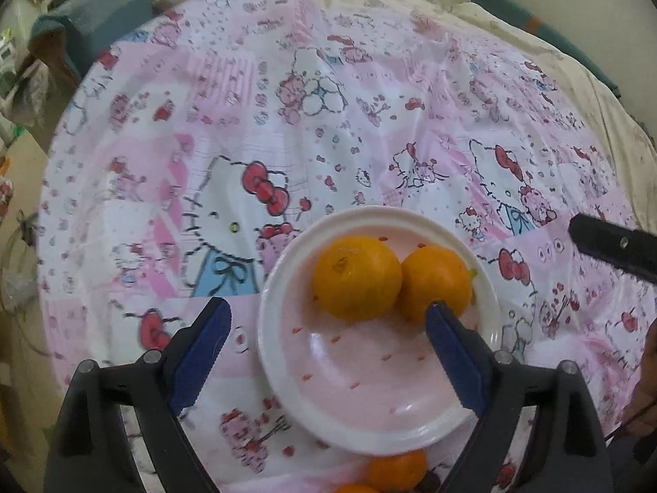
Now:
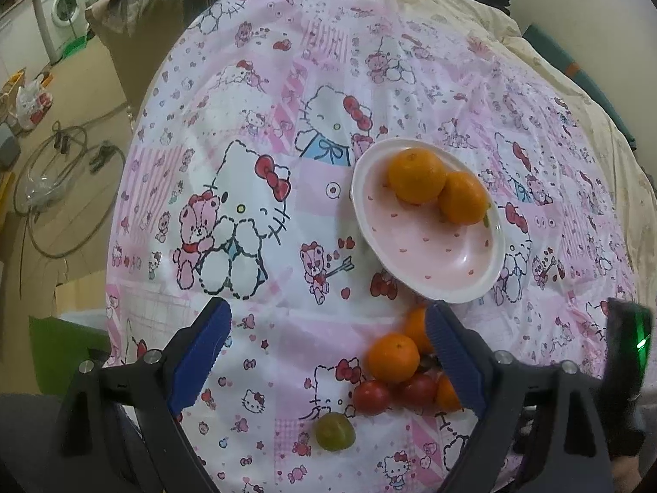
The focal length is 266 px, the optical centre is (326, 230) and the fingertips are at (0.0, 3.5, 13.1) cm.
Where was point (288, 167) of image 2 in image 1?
[180, 317]
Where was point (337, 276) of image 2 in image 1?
[274, 437]
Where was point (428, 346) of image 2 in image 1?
[396, 489]
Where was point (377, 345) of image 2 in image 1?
out of view
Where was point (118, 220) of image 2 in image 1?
[63, 379]
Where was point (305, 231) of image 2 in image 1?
[220, 400]
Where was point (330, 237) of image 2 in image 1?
[252, 400]
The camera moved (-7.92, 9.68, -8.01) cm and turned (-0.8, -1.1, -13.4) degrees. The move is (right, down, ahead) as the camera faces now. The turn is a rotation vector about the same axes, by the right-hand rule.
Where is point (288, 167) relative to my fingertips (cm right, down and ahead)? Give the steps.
Same point in image 1: (180, 317)
Lens distortion: too large to triangulate
Estimated depth ≈ 24.9 cm
Right of the camera ≈ -3.7 cm
Down from the camera ≈ -6.1 cm
From the fingertips = (right, down, depth) - fingertips = (-3.7, -6.1, 24.9) - (0.0, 3.5, 13.1) = (-3.7, -9.6, 11.8) cm
Between the fingers? no
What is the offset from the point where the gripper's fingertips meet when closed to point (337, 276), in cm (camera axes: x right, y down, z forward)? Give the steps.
Same point in image 1: (274, 437)
Lens distortion: too large to triangulate
Estimated depth ≈ 22.8 cm
Right of the camera = (x - centre x) · depth / focal length = (337 - 326) · 22.8 / 266 = 0.9 cm
Down from the camera = (y - centre y) · depth / focal length = (276 - 230) · 22.8 / 266 = 3.9 cm
From the fingertips = (right, down, depth) - fingertips = (0.9, 3.9, 22.8) - (0.0, 3.5, 13.1) = (0.9, 0.4, 9.7) cm
Between the fingers? no
